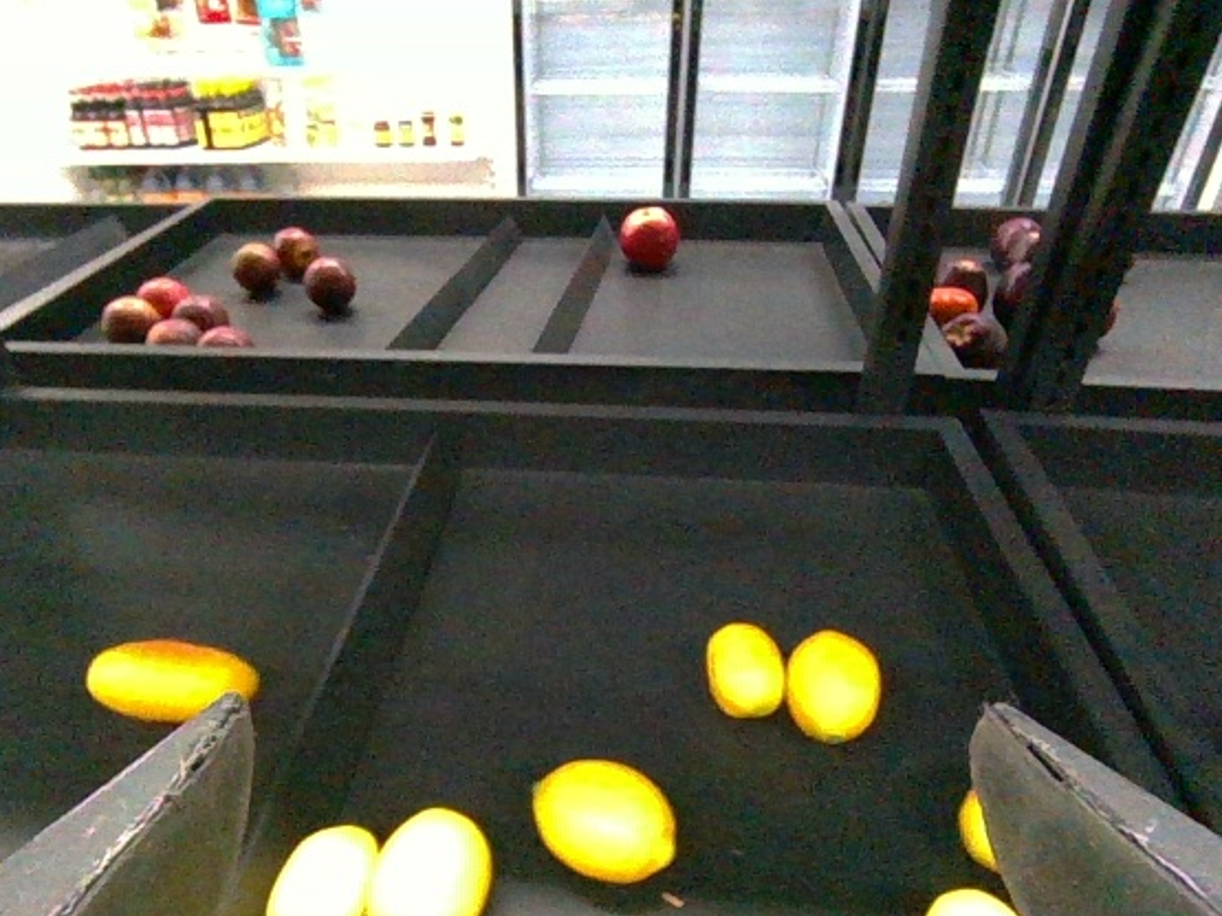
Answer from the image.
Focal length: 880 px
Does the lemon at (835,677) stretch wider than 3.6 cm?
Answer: yes
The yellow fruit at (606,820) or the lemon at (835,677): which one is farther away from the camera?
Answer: lemon
